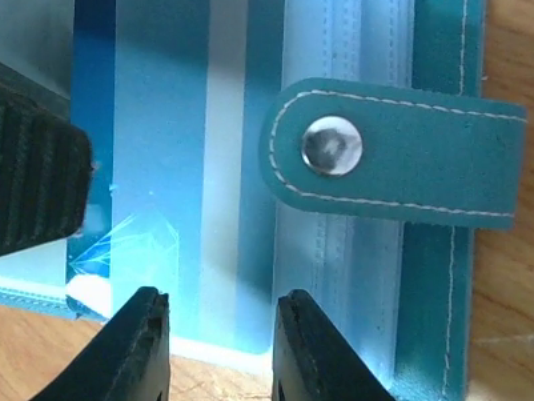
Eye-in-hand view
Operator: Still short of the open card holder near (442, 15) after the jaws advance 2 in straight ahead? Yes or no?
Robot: No
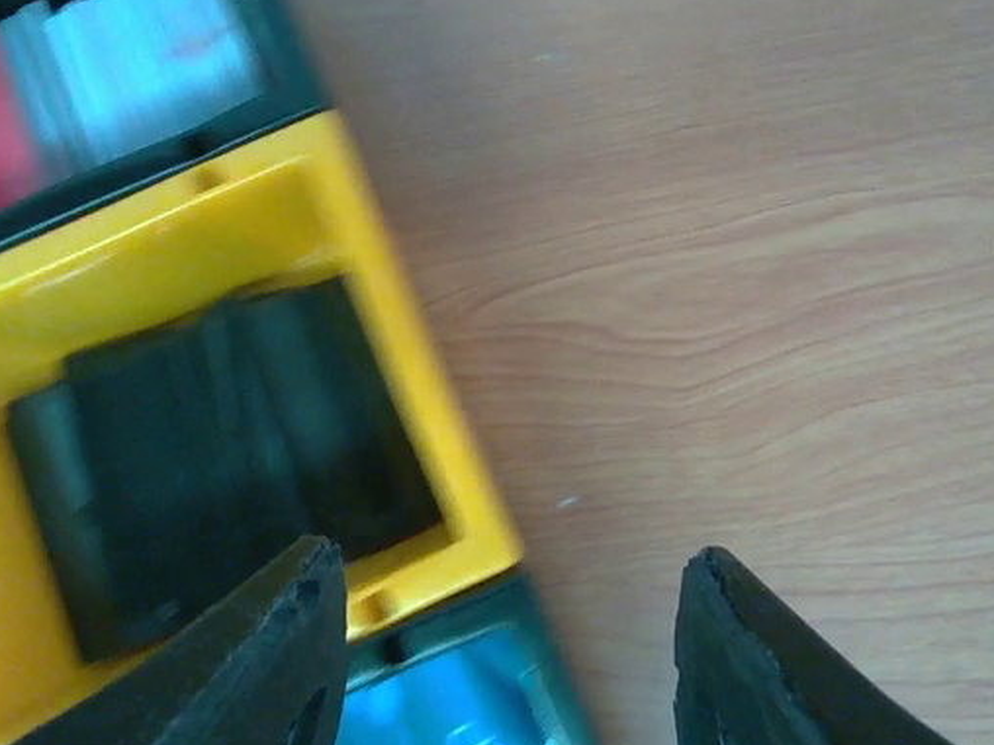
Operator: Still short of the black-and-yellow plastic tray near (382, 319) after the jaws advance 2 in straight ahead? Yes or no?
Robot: Yes
